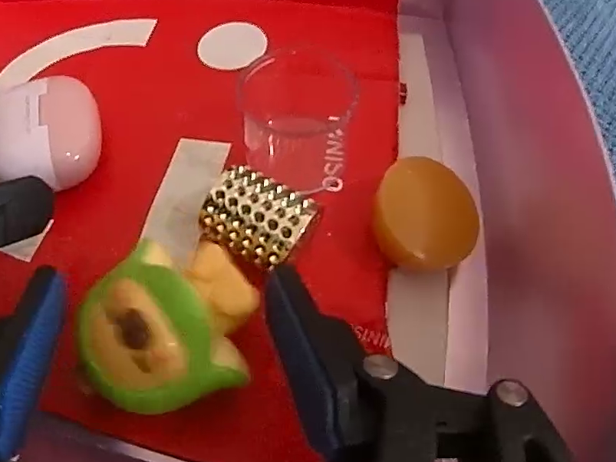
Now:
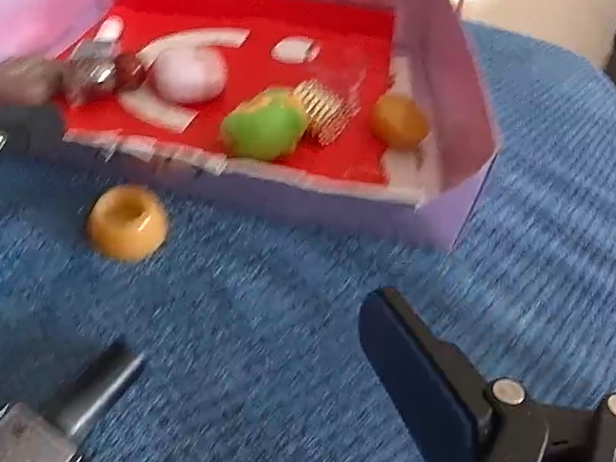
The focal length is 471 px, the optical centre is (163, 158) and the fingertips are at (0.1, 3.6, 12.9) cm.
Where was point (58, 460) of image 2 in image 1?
out of view
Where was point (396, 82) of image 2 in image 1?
[409, 89]
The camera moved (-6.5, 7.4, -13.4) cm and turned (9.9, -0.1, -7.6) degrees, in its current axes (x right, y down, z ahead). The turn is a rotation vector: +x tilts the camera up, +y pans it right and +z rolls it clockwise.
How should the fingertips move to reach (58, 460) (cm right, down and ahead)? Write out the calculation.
In image 1: out of view, so can't triangulate
Depth ≈ 12.9 cm
Right of the camera ≈ -3.5 cm
Down from the camera ≈ 10.0 cm
Offset = (right, down, depth) - fingertips = (-3.5, 10.0, 12.9) - (0.1, 3.6, 12.9) = (-3.6, 6.4, 0.0) cm
Between the fingers? no
